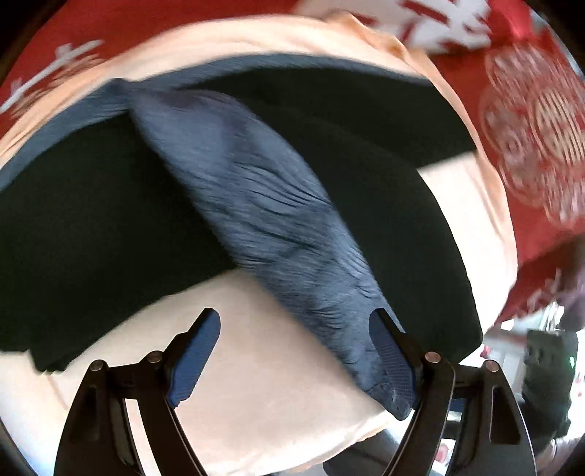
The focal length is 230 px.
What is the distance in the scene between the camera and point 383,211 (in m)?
0.153

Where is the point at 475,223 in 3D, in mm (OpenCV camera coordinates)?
(210, -30, 202)

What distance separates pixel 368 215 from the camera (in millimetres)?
149

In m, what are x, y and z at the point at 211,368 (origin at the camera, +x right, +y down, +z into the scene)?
(-0.051, 0.073, 0.118)

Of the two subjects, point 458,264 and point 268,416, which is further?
point 458,264

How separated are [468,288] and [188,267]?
9.50 inches

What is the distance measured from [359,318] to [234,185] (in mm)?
109

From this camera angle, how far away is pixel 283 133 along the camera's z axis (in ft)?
0.440

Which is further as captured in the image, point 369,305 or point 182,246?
point 369,305

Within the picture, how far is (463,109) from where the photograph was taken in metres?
0.218

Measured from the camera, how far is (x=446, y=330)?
164 mm

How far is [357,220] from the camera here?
5.74 inches

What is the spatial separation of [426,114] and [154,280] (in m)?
0.289

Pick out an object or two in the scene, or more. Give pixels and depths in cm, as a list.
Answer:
- dark pants (255, 204): 11.5 cm
- peach blanket (263, 395): 12.5 cm

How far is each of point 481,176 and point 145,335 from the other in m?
0.385

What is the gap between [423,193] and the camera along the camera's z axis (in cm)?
16.7

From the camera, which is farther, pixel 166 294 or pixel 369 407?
pixel 369 407

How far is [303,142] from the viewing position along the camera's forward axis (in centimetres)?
13.8
